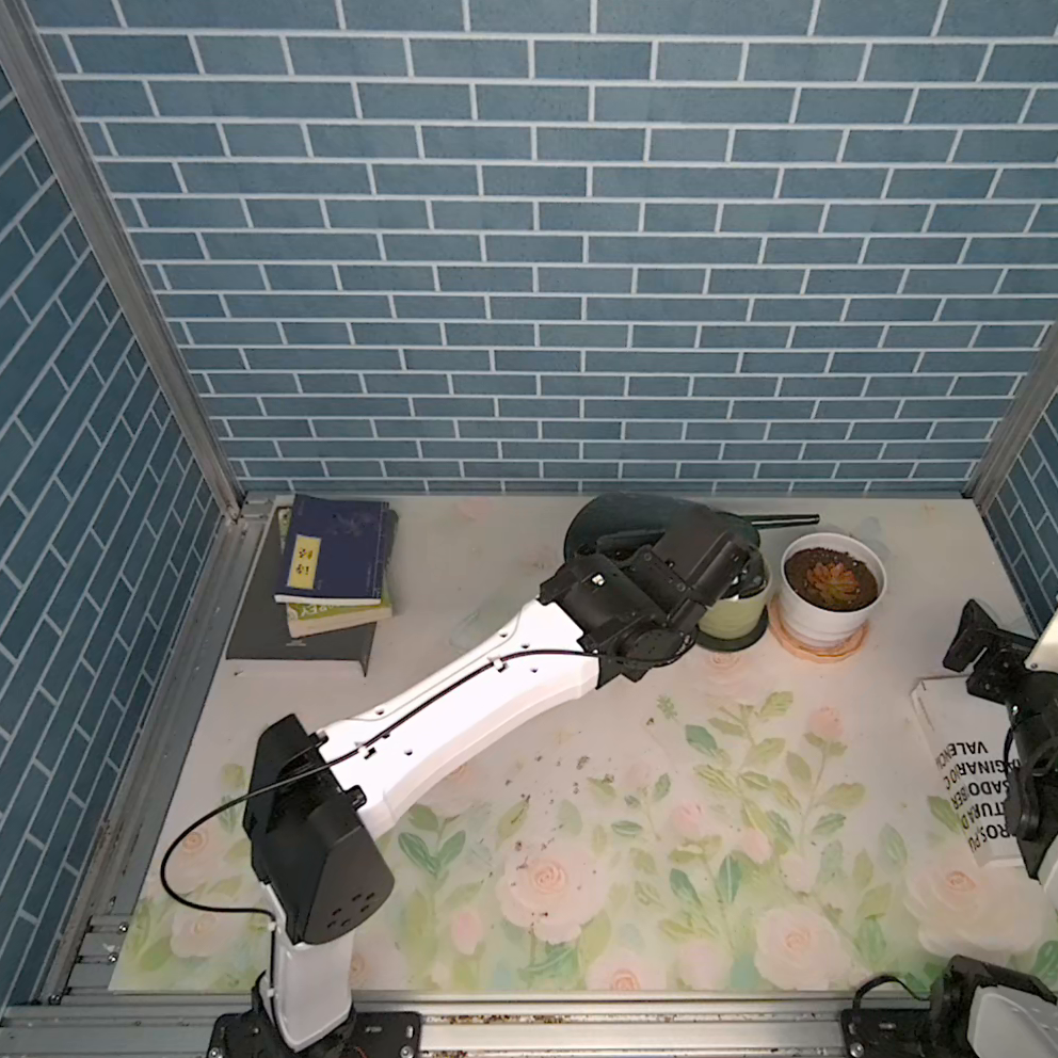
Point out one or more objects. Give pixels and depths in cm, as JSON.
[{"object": "dark blue book", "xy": [320, 526], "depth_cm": 108.7}]
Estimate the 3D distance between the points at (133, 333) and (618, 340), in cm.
62.5
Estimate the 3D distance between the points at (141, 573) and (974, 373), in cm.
116.6
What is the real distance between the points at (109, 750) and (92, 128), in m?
0.71
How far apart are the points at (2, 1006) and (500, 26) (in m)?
1.09
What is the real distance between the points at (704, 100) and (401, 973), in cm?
95.9
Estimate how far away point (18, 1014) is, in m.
0.79
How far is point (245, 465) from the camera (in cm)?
122.2
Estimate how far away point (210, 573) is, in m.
1.20
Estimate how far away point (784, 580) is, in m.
0.99
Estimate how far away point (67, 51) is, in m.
0.79
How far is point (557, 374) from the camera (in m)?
1.10
